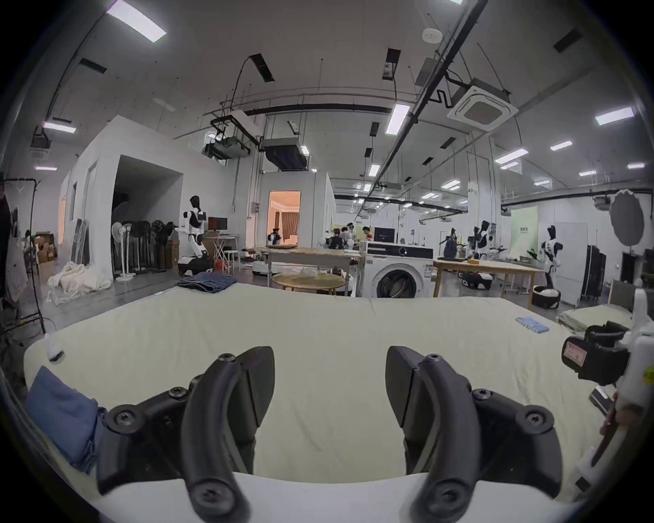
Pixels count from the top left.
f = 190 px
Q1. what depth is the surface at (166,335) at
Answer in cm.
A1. 40.5 centimeters.

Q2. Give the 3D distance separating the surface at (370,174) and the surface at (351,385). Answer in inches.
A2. 320.5 inches.

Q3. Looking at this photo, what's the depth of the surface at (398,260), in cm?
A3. 150.1 centimeters.

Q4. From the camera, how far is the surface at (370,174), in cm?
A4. 732.0 centimeters.

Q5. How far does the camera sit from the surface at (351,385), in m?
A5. 0.367 meters.

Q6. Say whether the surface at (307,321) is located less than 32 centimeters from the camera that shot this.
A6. No.

